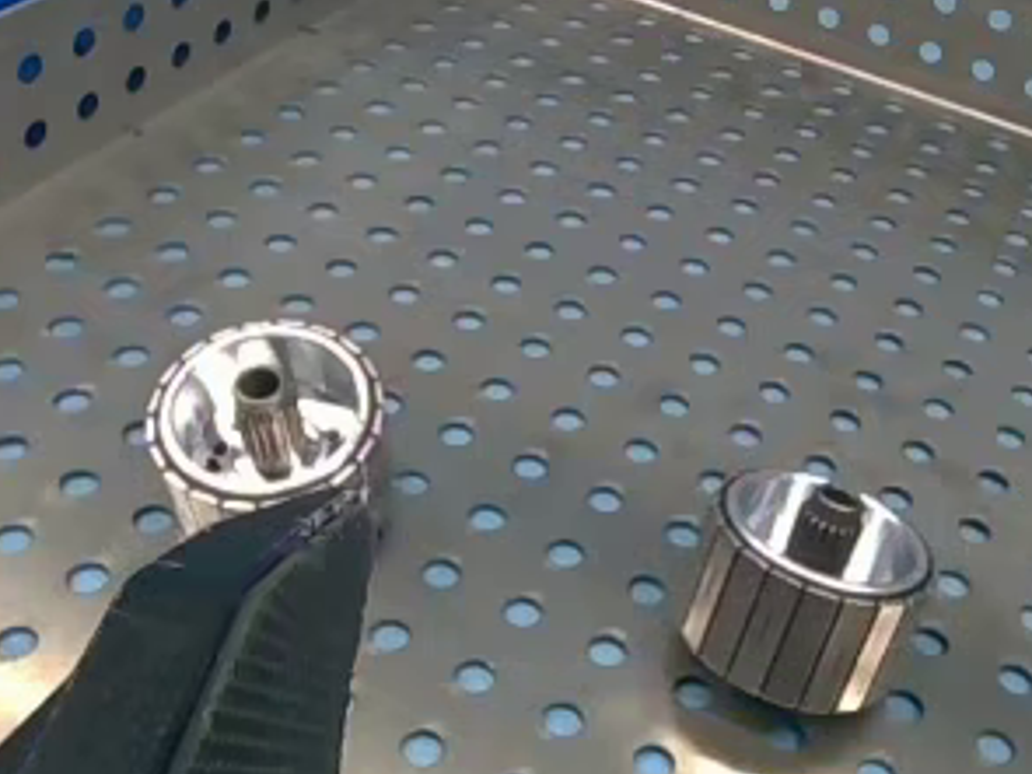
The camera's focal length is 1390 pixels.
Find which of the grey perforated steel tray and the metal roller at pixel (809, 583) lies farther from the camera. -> grey perforated steel tray
